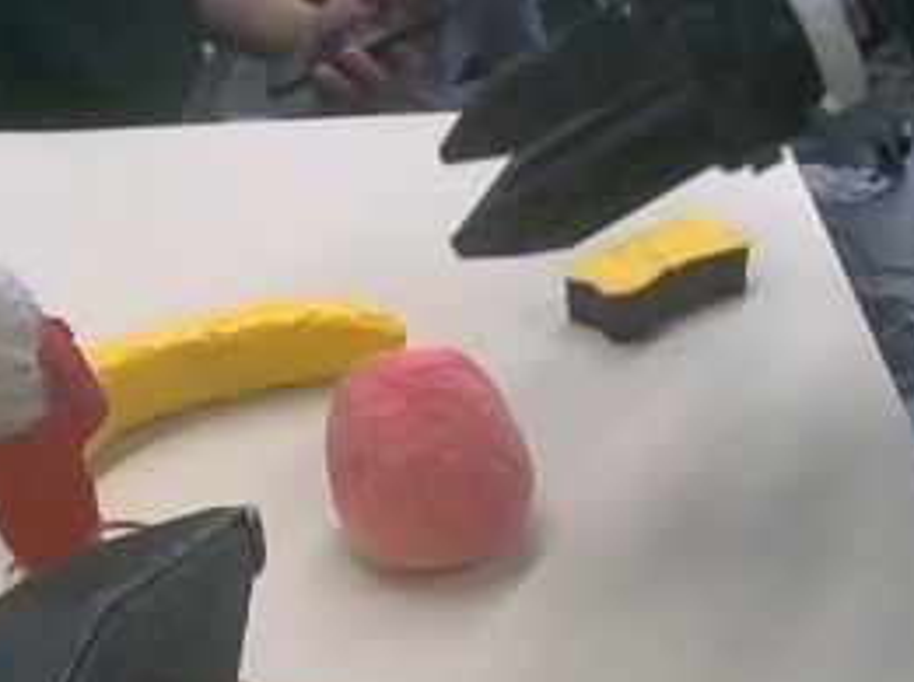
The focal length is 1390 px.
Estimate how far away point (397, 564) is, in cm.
40.0
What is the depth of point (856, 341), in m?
0.51
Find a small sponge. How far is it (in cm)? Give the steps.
Position in the image: (681, 267)
Edge pixels: (573, 313), (748, 242)
Size in the image = √((748 - 573)² + (313 - 242)²) = 189 px
True size ≈ 7.5 cm
Depth = focal length · true size / size in the image = 1390 · 7.5 / 189 = 55.2 cm
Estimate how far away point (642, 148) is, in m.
0.37
